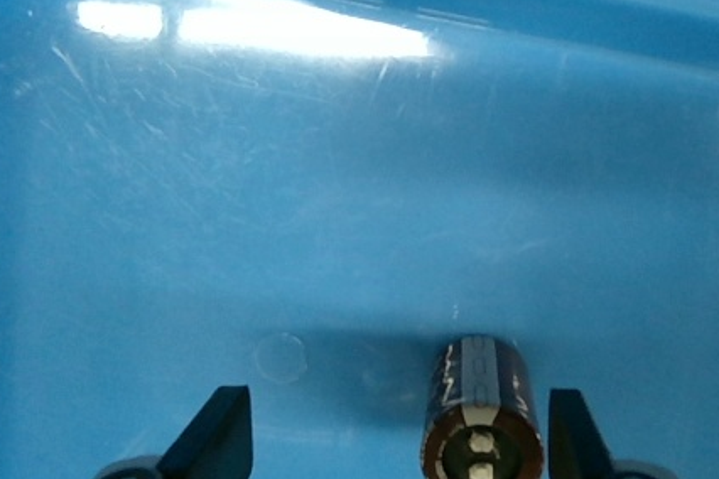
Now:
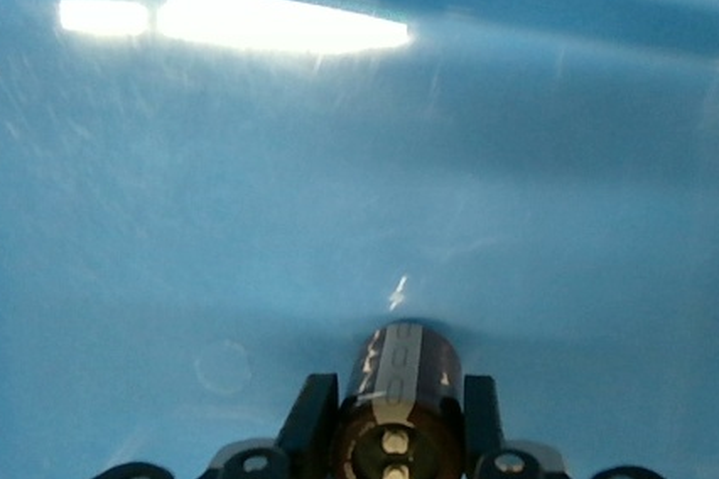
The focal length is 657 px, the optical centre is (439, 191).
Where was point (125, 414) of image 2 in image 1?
[185, 401]
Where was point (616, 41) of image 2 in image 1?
[664, 58]
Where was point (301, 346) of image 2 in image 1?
[355, 340]
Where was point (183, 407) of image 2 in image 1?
hidden
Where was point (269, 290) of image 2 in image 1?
[327, 286]
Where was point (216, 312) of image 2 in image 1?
[276, 306]
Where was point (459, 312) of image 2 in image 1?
[507, 311]
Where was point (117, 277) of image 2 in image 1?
[183, 270]
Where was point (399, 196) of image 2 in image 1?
[454, 200]
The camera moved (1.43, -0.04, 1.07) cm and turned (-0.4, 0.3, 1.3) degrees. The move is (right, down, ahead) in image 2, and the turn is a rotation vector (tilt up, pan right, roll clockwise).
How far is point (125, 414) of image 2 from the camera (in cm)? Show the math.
Same point in image 1: (185, 401)
Lens distortion: small
With the camera's turn undone = (185, 401) rotated by (0.4, -0.3, -1.3) degrees = (186, 402)
Shift in x = 186 - 125 = 61 px
Pixels from centre = 186 - 439 = -253 px
Depth = (focal length * move right - pixels from centre * move ahead) / shift = (657 * 1.43 - (-253) * 1.07) / 61 = (939.51 - (-270.71)) / 61 = 1210.22 / 61 = 19.8 cm
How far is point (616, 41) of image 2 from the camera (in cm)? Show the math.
Same point in image 1: (664, 58)
Lens distortion: small
With the camera's turn undone = (664, 58) rotated by (0.4, -0.3, -1.3) degrees = (657, 48)
Shift in x = 657 - 616 = 41 px
Pixels from centre = 657 - 439 = 218 px
Depth = (focal length * move right - pixels from centre * move ahead) / shift = (657 * 1.43 - 218 * 1.07) / 41 = (939.51 - 233.26) / 41 = 706.25 / 41 = 17.2 cm
